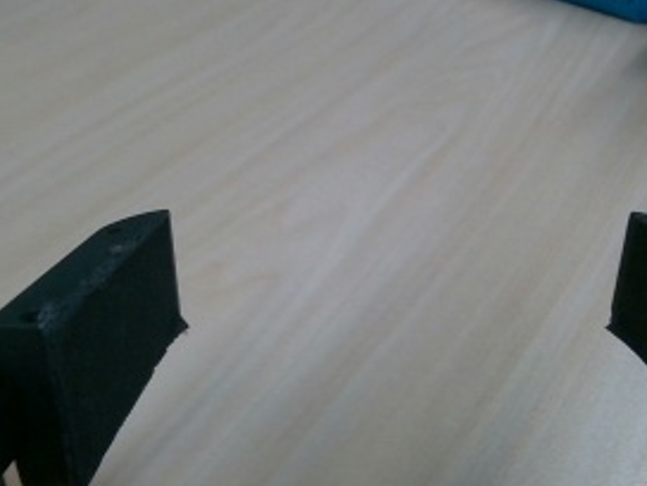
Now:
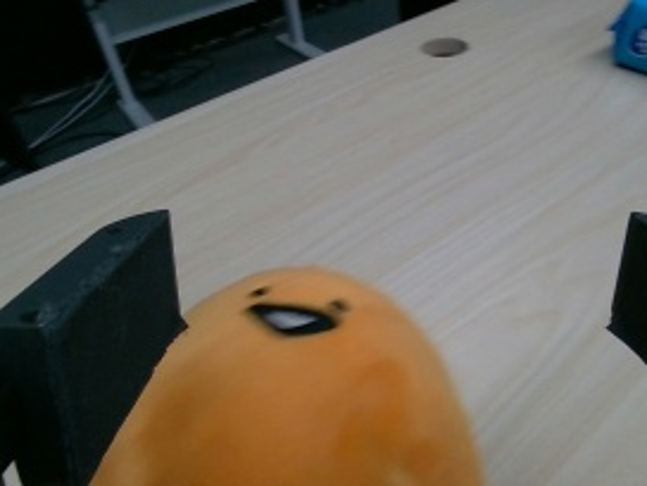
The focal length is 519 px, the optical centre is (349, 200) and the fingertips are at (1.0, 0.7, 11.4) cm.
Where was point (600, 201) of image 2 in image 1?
[357, 114]
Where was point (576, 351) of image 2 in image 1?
[292, 327]
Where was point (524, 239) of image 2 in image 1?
[251, 175]
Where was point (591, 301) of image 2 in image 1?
[320, 255]
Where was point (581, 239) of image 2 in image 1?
[324, 169]
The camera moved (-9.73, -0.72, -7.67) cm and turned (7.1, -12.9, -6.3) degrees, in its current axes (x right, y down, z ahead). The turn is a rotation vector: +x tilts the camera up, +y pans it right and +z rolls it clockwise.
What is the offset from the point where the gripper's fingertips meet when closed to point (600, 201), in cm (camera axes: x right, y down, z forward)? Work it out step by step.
Match in image 1: (357, 114)
Lens distortion: small
With the camera's turn undone = (357, 114) rotated by (-7.1, 12.9, 6.3) degrees = (481, 186)
Parallax in x = 481 - 600 = -119 px
Pixels from centre = 481 - 349 = 132 px
Depth = (focal length * move right - pixels from centre * move ahead) / parallax = (519 * (-9.73) - 132 * (-7.67)) / (-119) = (-5049.87 - (-1012.44)) / (-119) = -4037.43 / (-119) = 33.9 cm
Right of the camera = (x - centre x) * depth / focal length = (600 - 349) * 33.9 / 519 = 16.4 cm
Down from the camera = (y - centre y) * depth / focal length = (201 - 200) * 33.9 / 519 = 0.1 cm
From the fingertips = (right, down, depth) - fingertips = (16.4, 0.1, 33.9) - (1.0, 0.7, 11.4) = (15.4, -0.6, 22.5) cm
Between the fingers? no
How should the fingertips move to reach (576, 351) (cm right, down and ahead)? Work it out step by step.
Match in image 1: (292, 327)
Lens distortion: small
With the camera's turn undone = (292, 327) rotated by (-7.1, 12.9, 6.3) degrees = (392, 397)
Parallax in x = 392 - 576 = -184 px
Pixels from centre = 392 - 349 = 43 px
Depth = (focal length * move right - pixels from centre * move ahead) / parallax = (519 * (-9.73) - 43 * (-7.67)) / (-184) = (-5049.87 - (-329.81)) / (-184) = -4720.06 / (-184) = 25.7 cm
Right of the camera = (x - centre x) * depth / focal length = (576 - 349) * 25.7 / 519 = 11.2 cm
Down from the camera = (y - centre y) * depth / focal length = (351 - 200) * 25.7 / 519 = 7.5 cm
From the fingertips = (right, down, depth) - fingertips = (11.2, 7.5, 25.7) - (1.0, 0.7, 11.4) = (10.2, 6.8, 14.3) cm
Between the fingers? no
